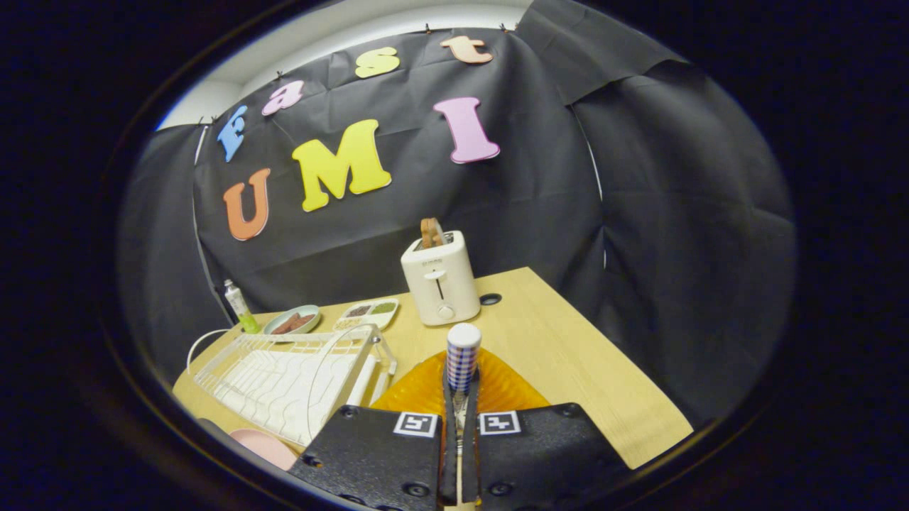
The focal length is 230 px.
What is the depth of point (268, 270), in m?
0.676
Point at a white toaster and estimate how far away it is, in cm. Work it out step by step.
Pixel: (437, 267)
Opposite edges: (409, 287), (472, 272)
Size in pixels = √((472 - 409)² + (287 - 272)²) = 65 px
True size ≈ 11.8 cm
Depth = focal length × true size / size in pixels = 230 × 11.8 / 65 = 41.8 cm
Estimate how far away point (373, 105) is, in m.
0.582
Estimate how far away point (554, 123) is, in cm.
62.7
